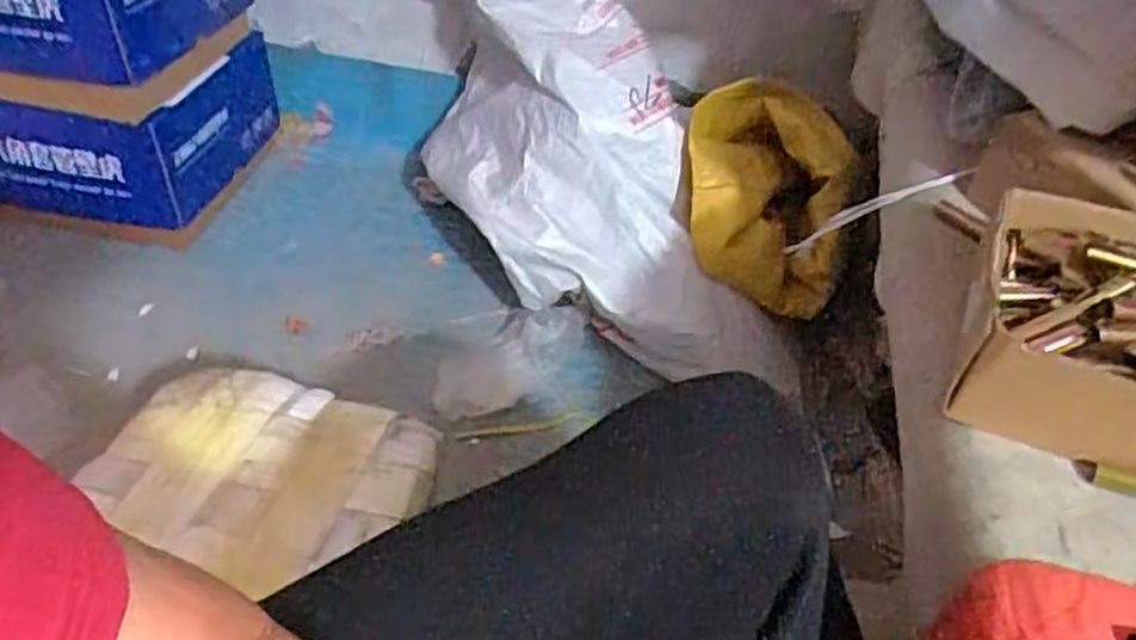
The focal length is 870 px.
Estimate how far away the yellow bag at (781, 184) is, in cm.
104.2
